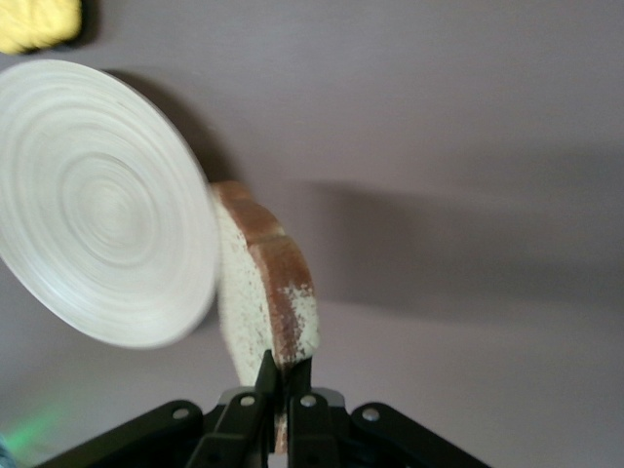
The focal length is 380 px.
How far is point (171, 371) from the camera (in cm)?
48.0
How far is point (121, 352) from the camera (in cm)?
49.4
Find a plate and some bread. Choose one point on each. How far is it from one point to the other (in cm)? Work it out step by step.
Plate: at (109, 231), depth ≈ 39.2 cm
Bread: at (267, 301), depth ≈ 13.9 cm
Offset in the image plane ≈ 19.9 cm
Depth offset = 39.2 − 13.9 = 25.3 cm
Total distance = √(offset in the image plane² + depth offset²) = √(19.9² + 25.3²) = 32.2 cm
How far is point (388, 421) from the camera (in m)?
0.105
